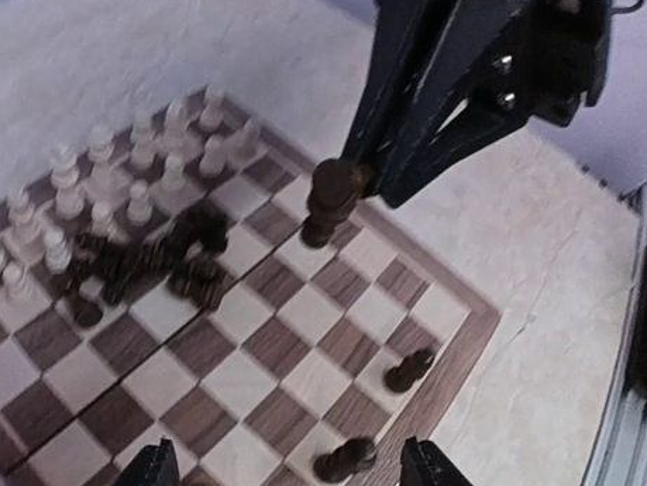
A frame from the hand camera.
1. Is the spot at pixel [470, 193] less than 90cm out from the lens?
Yes.
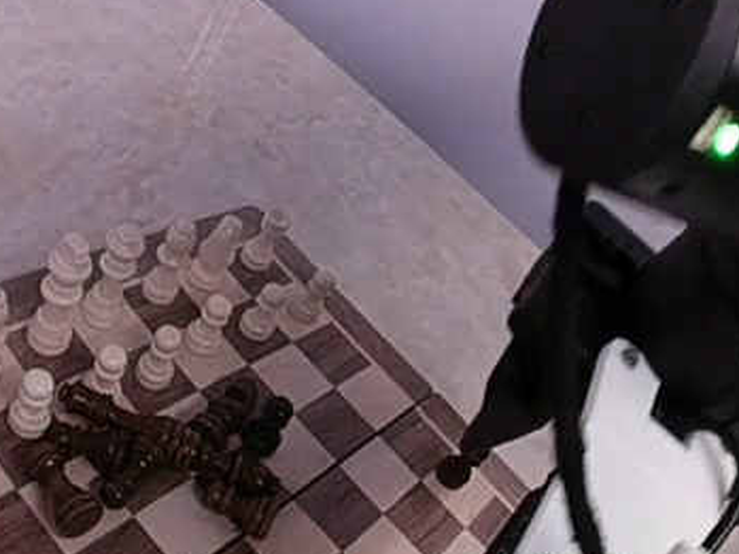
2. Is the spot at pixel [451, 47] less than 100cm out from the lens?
Yes.
